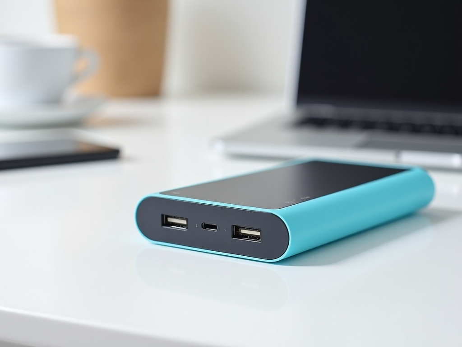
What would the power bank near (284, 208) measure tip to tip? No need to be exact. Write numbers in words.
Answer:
Fourteen centimetres
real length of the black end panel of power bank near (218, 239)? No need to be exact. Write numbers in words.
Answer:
Seven centimetres
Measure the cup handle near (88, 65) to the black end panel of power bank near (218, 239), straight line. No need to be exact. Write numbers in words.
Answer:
Fifty-six centimetres
